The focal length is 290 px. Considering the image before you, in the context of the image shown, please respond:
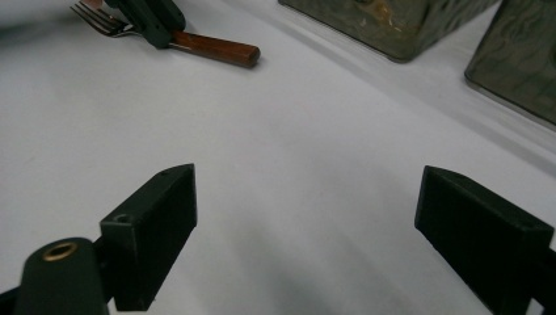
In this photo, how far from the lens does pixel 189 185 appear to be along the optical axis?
0.089 m

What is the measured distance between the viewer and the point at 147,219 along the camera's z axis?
0.216ft

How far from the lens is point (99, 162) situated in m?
0.176

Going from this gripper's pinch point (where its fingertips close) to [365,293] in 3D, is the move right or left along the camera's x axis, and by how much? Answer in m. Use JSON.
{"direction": "right", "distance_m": 0.027}

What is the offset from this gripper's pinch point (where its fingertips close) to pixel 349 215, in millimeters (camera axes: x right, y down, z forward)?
(26, 22, 26)

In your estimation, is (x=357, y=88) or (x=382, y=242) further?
(x=357, y=88)

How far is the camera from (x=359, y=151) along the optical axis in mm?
160

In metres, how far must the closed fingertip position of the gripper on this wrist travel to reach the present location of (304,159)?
0.049

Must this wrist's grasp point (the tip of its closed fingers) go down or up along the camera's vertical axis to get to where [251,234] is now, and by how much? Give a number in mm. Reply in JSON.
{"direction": "down", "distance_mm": 31}

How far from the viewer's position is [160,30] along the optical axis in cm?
22.6

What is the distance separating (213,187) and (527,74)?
181mm

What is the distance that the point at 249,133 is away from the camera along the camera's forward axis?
0.177 metres

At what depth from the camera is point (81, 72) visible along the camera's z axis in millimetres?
238

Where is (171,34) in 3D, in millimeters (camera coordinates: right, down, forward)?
(-88, -101, 234)

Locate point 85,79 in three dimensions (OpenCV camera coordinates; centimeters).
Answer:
(-15.7, -6.4, 23.1)

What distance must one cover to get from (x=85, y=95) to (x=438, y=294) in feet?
0.851

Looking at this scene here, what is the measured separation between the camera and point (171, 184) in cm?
7.9

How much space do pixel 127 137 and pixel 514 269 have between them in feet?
0.653

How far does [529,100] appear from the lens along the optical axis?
16.0 cm

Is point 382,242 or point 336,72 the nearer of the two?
point 382,242

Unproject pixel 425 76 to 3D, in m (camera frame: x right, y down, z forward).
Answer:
(0.099, -0.054, 0.190)

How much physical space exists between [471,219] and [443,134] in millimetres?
100

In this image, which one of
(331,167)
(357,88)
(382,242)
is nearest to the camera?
(382,242)

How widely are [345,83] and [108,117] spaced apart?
168 mm

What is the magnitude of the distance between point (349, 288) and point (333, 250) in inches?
0.67

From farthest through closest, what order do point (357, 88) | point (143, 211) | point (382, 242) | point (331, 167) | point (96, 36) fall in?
point (96, 36), point (357, 88), point (331, 167), point (382, 242), point (143, 211)

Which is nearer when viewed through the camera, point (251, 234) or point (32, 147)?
point (251, 234)
